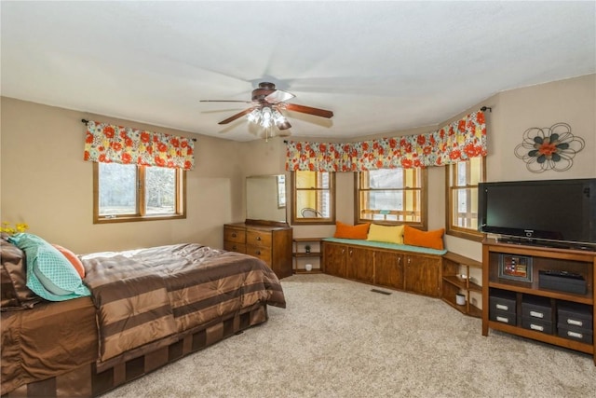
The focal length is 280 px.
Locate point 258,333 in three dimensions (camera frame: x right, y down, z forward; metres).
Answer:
(-0.39, 1.31, 2.73)

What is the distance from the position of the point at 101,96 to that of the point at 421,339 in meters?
4.11

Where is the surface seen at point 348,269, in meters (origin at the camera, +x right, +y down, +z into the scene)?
(0.82, 1.15, 4.51)

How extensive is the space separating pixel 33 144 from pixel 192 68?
2.34 metres

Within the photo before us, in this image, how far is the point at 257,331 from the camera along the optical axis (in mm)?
2764

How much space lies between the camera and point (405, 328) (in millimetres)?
2836

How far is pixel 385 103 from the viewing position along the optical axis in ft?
10.8

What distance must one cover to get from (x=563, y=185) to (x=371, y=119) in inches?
88.0

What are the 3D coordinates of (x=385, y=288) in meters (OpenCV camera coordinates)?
(1.28, 1.31, 4.09)

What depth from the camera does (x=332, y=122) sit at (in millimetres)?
4074

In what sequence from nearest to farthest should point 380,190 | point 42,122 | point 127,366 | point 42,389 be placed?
point 42,389
point 127,366
point 42,122
point 380,190

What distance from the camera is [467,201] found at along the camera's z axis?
369 centimetres

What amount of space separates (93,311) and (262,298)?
4.65 ft

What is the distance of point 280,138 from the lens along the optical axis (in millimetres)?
4836

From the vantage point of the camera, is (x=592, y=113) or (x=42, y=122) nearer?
(x=592, y=113)

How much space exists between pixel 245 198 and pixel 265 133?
4.50 ft

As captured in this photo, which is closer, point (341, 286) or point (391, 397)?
point (391, 397)

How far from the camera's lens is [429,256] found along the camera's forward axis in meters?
3.74

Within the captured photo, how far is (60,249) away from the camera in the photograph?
2176mm

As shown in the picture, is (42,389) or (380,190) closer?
(42,389)

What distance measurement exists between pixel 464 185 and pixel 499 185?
39.0 inches

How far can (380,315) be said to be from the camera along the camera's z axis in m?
3.15

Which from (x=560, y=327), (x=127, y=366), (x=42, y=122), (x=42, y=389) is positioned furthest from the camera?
(x=42, y=122)
